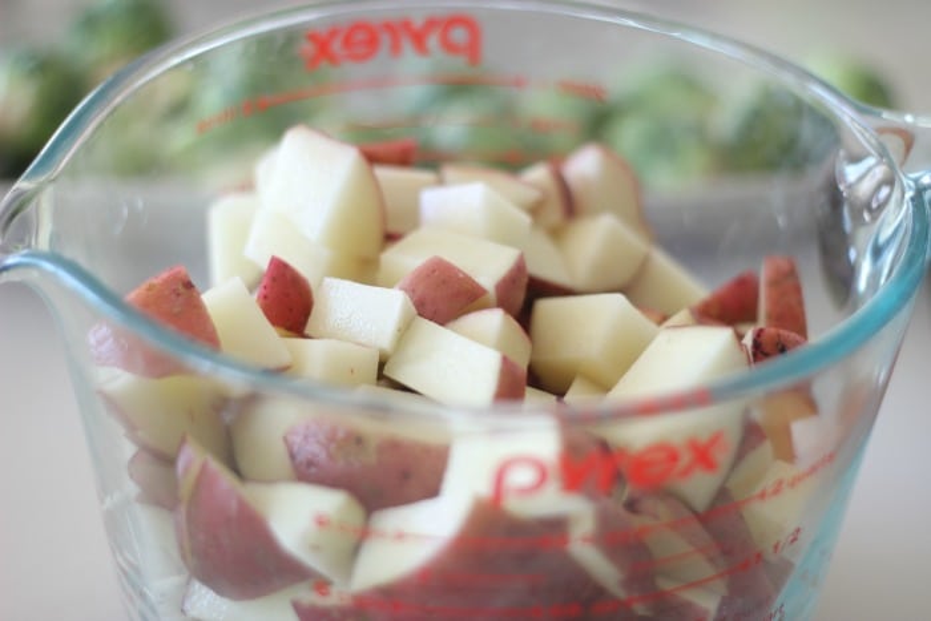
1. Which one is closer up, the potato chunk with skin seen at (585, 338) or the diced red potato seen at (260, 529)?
Closer: the diced red potato
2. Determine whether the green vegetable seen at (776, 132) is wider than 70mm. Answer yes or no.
no
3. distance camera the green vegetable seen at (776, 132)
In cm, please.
It's 46.5cm away.
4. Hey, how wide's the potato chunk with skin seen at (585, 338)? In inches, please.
roughly 1.0in
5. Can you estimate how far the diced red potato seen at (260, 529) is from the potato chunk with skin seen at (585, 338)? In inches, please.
It comes to 3.4in.
